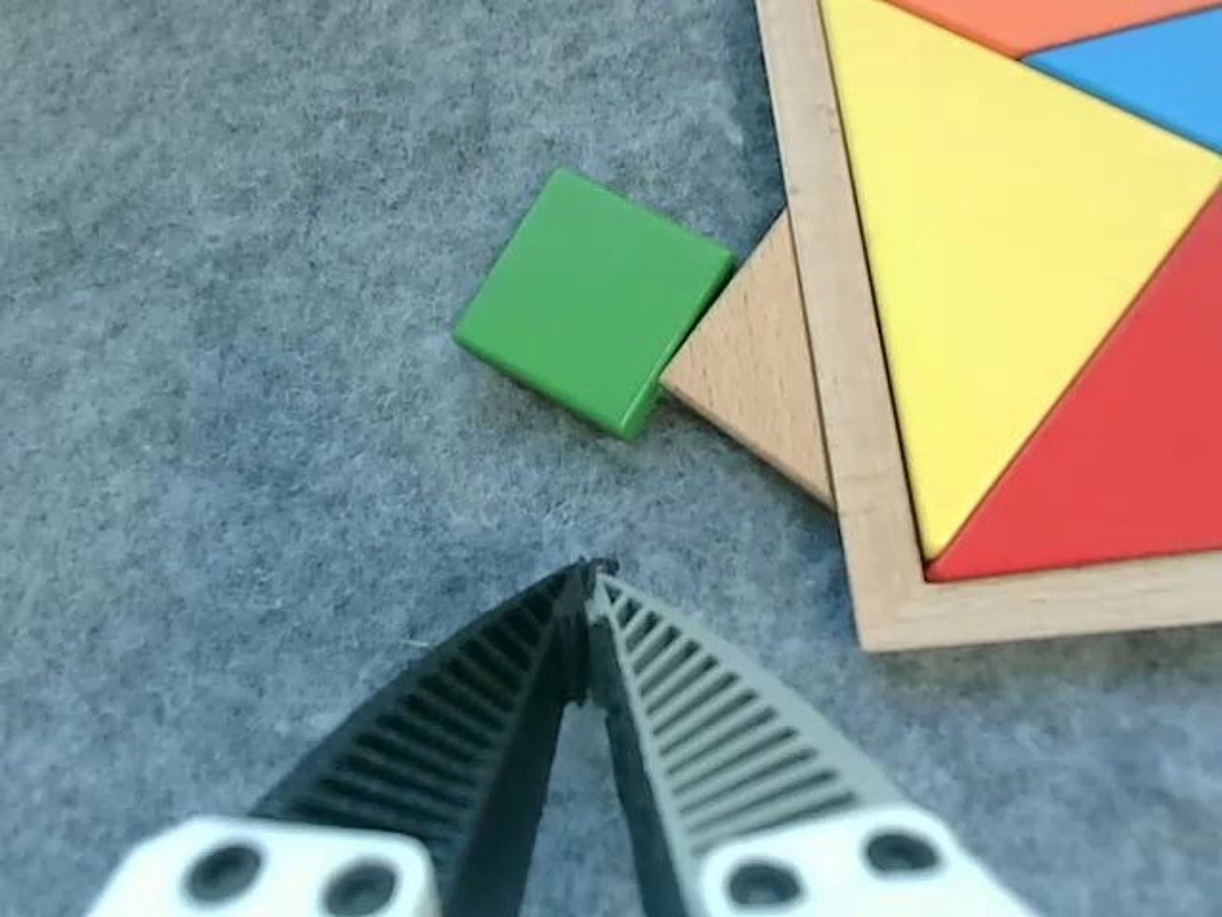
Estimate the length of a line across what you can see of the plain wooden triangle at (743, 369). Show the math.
Physical span ≈ 2.4 cm
Opposite edges: (661, 382), (810, 359)
Span in pixels = √((810 - 661)² + (382 - 359)²) = 151 px
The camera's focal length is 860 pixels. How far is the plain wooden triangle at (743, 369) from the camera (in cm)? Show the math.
Depth = focal length × physical span / span in pixels = 860 × 2.4 / 151 = 13.7 cm
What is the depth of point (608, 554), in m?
0.15
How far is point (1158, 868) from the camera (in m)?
0.12
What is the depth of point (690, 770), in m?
0.09
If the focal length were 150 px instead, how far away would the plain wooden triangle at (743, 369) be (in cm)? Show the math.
Depth = focal length × physical span / span in pixels = 150 × 2.4 / 151 = 2.4 cm
